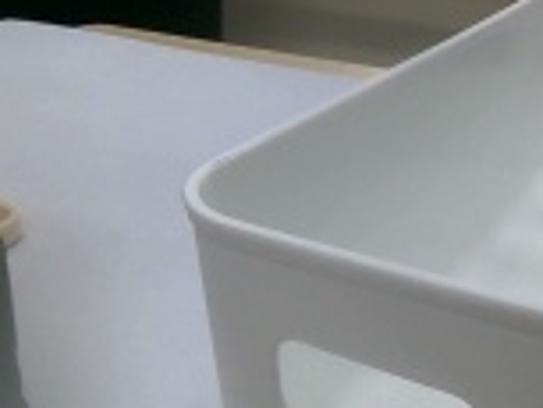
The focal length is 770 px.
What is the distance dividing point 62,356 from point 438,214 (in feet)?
0.453

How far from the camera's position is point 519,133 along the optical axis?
33.1cm

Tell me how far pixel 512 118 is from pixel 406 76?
0.112m

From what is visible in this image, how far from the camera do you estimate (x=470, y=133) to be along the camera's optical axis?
11.01 inches

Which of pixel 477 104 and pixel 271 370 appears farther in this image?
pixel 477 104

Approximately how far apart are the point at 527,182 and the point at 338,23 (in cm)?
147.9

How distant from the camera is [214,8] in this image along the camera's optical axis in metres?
1.550

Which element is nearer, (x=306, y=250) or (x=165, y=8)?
(x=306, y=250)

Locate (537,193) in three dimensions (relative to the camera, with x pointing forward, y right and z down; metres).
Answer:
(0.356, 0.126, -0.005)

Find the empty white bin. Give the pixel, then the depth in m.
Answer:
(491,264), 0.302 m

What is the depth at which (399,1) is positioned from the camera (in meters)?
1.670

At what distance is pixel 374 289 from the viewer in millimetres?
124

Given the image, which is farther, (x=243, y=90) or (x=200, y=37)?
(x=200, y=37)

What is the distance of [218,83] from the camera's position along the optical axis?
0.547 meters

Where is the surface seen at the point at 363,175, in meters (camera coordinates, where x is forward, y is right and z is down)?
(0.216, 0.026, -0.008)

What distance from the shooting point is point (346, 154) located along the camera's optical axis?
205 millimetres

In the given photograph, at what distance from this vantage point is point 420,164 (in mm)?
246

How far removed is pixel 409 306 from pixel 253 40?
6.137ft
